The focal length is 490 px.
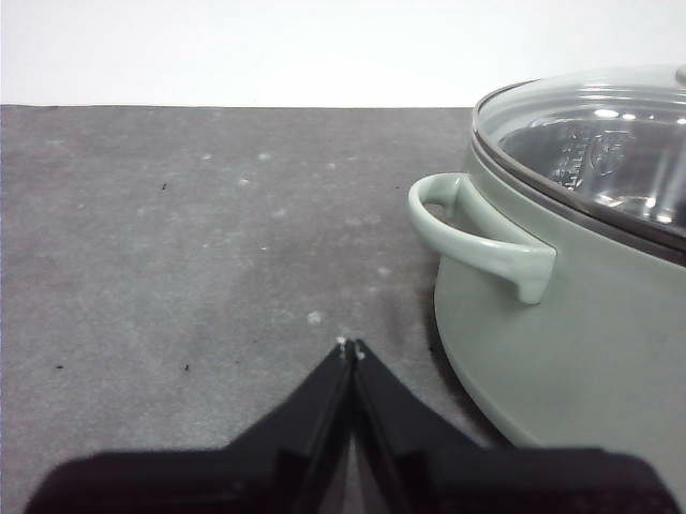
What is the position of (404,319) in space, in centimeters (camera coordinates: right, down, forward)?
(3.7, 4.2, 33.2)

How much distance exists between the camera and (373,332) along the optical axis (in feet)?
1.050

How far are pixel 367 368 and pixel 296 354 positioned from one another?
19.7 centimetres

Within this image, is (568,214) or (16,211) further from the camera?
(16,211)

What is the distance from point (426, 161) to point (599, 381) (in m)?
0.424

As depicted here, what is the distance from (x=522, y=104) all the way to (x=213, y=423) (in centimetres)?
25.1

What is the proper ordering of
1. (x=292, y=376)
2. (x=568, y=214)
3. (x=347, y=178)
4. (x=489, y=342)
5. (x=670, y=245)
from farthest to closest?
(x=347, y=178)
(x=292, y=376)
(x=489, y=342)
(x=568, y=214)
(x=670, y=245)

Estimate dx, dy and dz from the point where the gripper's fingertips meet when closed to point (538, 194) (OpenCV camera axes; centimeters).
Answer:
(7.0, -5.0, 4.9)

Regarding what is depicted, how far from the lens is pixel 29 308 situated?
1.086 ft

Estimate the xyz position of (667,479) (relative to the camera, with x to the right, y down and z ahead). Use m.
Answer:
(0.113, 0.080, 0.174)

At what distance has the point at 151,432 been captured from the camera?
252mm

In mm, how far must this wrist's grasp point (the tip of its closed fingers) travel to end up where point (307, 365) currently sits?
168

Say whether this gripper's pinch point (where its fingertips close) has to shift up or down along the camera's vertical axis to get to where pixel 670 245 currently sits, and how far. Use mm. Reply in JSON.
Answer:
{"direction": "up", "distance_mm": 31}

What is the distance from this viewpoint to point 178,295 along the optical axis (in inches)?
13.70

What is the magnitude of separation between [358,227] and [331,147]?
0.202 metres

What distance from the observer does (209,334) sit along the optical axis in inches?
12.38

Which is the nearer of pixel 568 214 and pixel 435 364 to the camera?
pixel 568 214

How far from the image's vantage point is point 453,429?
8.3 cm

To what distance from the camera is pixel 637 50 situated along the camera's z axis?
0.744 metres

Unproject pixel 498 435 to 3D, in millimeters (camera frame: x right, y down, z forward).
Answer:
(77, 92, 253)

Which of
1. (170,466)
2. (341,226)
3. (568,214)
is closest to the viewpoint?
(170,466)

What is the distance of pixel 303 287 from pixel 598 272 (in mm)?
228

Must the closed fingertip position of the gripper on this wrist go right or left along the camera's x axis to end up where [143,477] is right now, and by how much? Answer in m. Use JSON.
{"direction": "left", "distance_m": 0.023}

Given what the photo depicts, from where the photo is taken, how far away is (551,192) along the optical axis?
0.581ft

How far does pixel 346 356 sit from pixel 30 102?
2.663 ft

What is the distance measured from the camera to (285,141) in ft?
2.030

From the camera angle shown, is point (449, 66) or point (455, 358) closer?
point (455, 358)
